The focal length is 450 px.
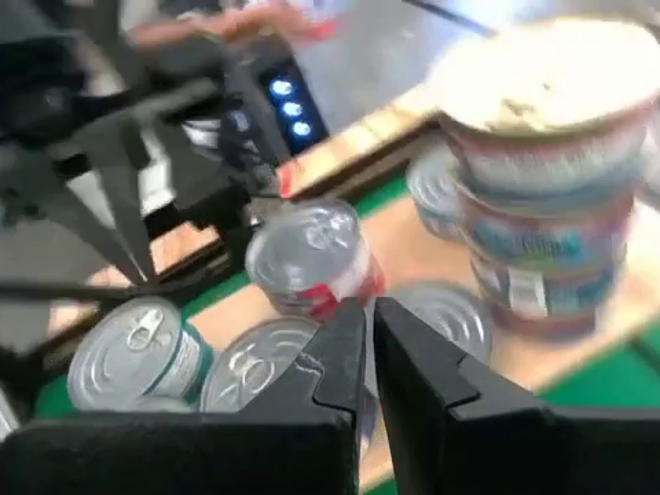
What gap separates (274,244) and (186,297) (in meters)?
0.363

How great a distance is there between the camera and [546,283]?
0.217m

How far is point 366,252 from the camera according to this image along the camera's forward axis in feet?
0.996

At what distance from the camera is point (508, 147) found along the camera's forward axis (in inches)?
6.38

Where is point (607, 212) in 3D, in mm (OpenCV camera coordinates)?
(114, -15, 182)

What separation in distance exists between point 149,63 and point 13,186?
0.086m

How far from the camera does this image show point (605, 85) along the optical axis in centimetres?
15.6

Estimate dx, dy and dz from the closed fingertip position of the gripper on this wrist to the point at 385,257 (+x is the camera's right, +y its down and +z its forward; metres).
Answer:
(0.033, -0.010, 0.247)

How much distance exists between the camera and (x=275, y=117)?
212.1cm

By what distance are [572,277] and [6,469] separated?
22.5 centimetres

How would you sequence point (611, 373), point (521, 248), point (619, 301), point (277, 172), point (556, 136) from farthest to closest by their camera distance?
point (277, 172)
point (611, 373)
point (619, 301)
point (521, 248)
point (556, 136)

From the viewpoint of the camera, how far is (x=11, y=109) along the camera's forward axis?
20.1 cm

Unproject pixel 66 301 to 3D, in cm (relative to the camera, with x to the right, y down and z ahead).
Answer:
(-33.9, 7.0, 57.4)

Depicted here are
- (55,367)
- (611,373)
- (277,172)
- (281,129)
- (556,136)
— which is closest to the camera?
(556,136)

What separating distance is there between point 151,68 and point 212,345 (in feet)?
0.720

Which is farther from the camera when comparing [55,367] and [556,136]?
[55,367]

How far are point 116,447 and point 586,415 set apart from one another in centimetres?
3.7

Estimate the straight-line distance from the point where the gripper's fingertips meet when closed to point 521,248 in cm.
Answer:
12.1

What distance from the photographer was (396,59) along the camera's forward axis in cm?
243.9

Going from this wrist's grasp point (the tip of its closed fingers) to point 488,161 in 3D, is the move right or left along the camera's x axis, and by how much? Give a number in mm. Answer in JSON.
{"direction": "right", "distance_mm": 51}

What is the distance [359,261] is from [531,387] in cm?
12.6

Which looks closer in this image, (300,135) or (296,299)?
(296,299)

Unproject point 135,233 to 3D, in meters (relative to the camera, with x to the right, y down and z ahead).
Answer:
(-0.097, -0.007, 0.223)

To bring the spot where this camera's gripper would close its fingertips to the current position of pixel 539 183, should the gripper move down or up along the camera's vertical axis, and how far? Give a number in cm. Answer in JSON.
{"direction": "up", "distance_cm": 4.2}

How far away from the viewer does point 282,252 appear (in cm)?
31.3

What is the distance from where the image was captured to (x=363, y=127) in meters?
0.775

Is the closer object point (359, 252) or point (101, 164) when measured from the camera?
point (101, 164)
